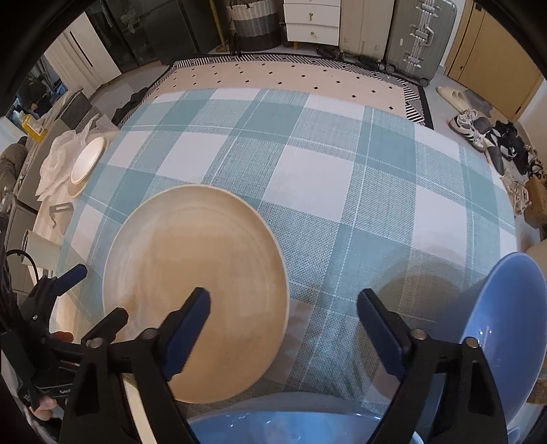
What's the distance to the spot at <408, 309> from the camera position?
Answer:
Approx. 6.7 inches
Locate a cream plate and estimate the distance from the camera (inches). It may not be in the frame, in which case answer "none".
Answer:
<196, 256>, 7.8 inches
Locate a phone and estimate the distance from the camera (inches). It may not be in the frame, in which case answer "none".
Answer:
none
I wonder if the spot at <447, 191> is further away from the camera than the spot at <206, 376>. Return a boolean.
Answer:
True
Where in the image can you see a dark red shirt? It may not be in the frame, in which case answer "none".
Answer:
none
